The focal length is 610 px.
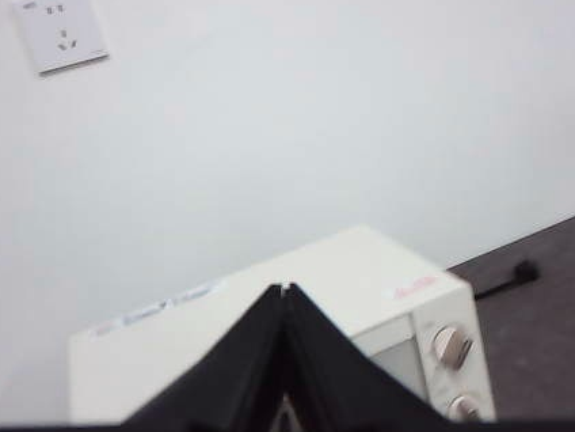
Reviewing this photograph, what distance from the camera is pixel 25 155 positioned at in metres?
0.764

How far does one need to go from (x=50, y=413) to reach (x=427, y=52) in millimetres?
743

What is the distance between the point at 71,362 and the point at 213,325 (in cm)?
14.2

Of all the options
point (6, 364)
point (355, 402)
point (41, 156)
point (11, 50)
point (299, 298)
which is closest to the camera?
point (355, 402)

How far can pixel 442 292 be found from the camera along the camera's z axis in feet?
1.813

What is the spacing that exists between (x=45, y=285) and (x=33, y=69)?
0.919ft

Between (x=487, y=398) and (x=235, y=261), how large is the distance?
414mm

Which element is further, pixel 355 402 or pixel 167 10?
pixel 167 10

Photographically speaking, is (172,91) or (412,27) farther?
(412,27)

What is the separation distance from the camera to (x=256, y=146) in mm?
860

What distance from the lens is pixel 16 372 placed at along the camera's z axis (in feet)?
2.750

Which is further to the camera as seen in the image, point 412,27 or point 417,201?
point 417,201

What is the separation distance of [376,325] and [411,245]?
1.580 feet

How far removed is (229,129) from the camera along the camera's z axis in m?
0.840

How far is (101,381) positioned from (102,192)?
31.5 cm

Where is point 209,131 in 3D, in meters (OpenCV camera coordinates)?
(-0.106, -0.115, 0.831)

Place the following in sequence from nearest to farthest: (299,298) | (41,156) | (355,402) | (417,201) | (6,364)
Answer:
(355,402), (299,298), (41,156), (6,364), (417,201)

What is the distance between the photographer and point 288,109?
0.859m

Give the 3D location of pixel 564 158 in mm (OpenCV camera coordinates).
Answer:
(471, -99, 1050)

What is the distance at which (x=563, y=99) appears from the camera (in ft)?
3.324

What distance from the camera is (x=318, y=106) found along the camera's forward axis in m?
0.873

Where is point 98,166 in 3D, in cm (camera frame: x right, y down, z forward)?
(-24.6, -6.5, 79.7)

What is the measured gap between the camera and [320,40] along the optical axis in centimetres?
84.4
